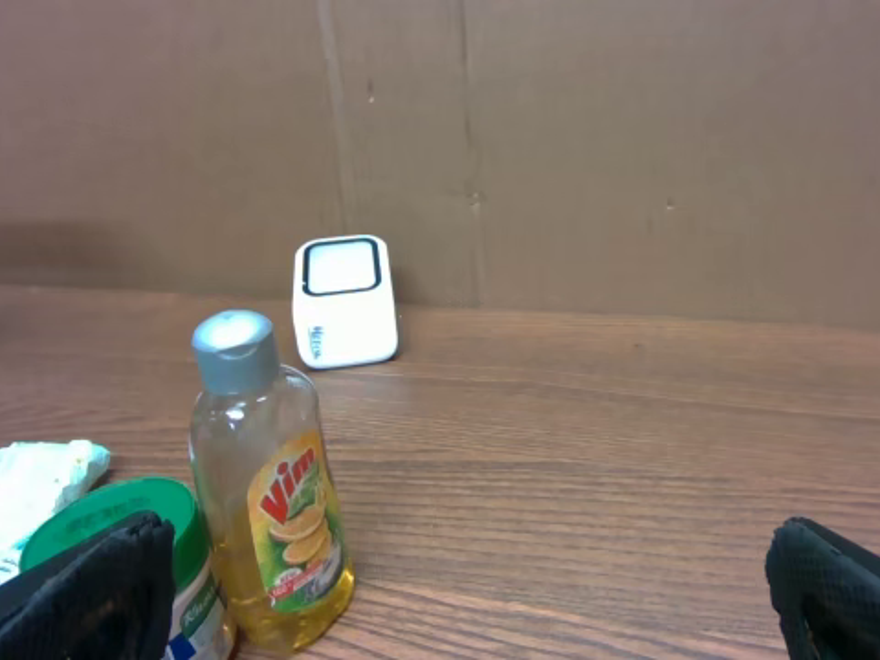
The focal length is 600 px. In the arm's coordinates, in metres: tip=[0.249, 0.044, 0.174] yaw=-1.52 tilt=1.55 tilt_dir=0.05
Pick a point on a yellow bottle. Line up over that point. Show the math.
Yellow bottle: at (264, 488)
Spot straight below the gripper: below the picture
Gap right in the picture ≈ -0.096 m
Gap up in the picture ≈ 0.123 m
Picture right, in the arm's axes = (cos(yaw), sin(yaw)) = (cos(-1.52), sin(-1.52)) = (0.051, -0.999)
Picture up, in the arm's axes = (-sin(yaw), cos(yaw)) = (0.999, 0.051)
Move = gap right · picture right + gap up · picture up = -0.096 · (0.051, -0.999) + 0.123 · (0.999, 0.051) = (0.118, 0.102) m
Target = tip + move = (0.249, 0.044) + (0.118, 0.102) = (0.367, 0.146) m
Distance to move = √(0.118² + 0.102²) = 0.156 m
Lined up before moving (within 0.02 m)? 0.156 ≥ 0.02, so no
